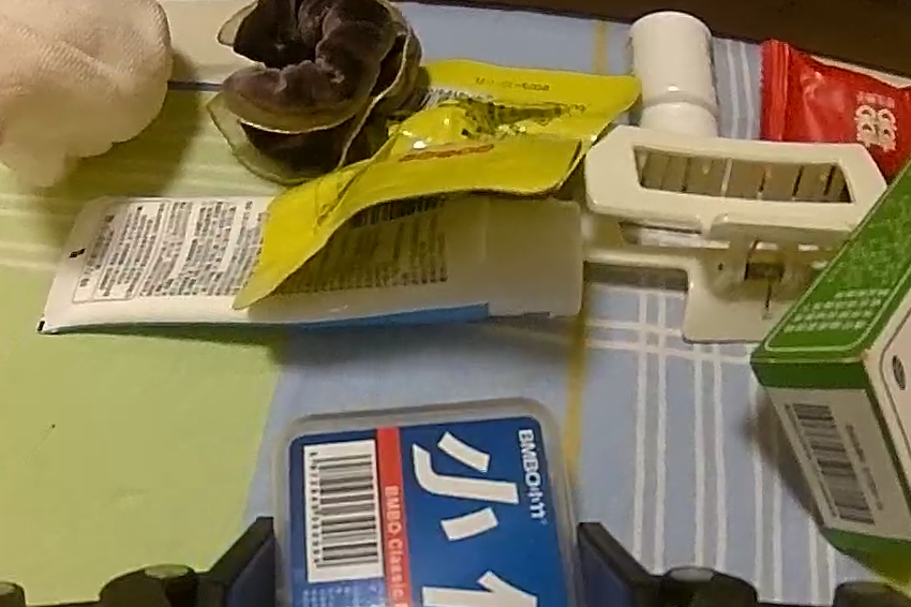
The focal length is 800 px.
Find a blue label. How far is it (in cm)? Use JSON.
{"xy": [431, 556], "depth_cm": 13.1}
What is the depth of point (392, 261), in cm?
17.9
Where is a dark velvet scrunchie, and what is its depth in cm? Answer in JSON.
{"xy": [318, 35], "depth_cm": 20.5}
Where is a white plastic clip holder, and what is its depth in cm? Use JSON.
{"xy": [732, 191], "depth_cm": 20.0}
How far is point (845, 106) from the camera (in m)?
0.208
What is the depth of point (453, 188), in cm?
14.3
